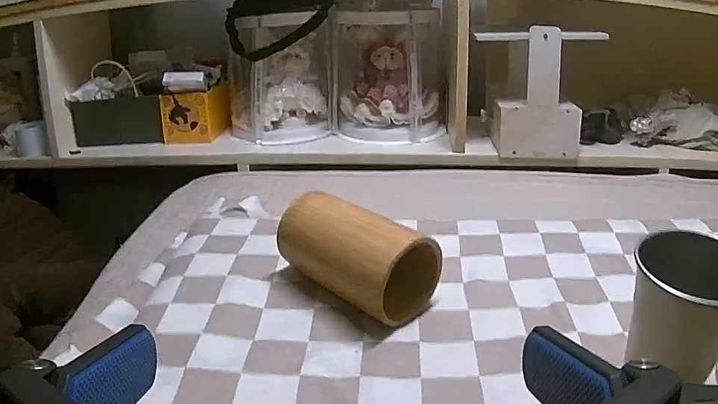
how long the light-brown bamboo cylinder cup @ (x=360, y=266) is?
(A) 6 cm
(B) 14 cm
B
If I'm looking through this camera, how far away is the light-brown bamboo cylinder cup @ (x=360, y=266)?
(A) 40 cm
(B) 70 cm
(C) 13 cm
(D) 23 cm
A
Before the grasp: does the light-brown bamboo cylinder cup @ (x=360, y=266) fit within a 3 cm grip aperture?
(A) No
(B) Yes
A
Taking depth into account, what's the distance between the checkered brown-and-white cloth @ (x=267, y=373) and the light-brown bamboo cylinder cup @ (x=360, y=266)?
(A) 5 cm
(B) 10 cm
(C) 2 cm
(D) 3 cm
B
